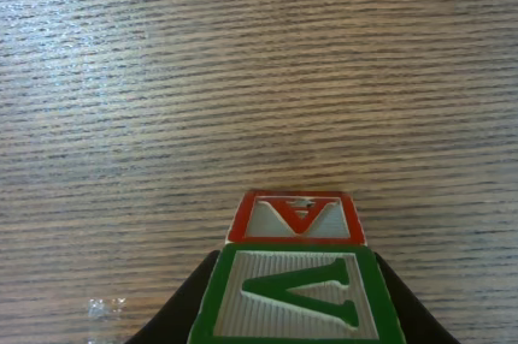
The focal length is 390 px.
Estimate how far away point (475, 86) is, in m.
0.10
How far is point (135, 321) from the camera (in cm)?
12.1
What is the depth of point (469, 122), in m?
0.11
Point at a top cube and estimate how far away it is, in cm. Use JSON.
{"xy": [312, 218], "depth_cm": 9.3}
